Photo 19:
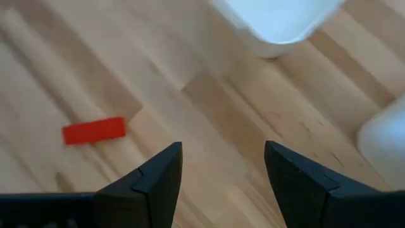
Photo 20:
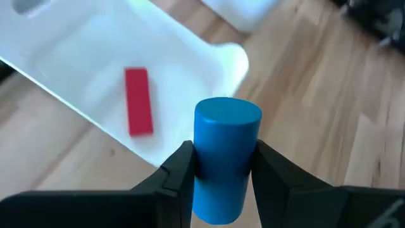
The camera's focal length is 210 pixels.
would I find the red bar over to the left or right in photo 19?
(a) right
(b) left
b
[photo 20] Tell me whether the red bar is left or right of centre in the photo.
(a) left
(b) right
a
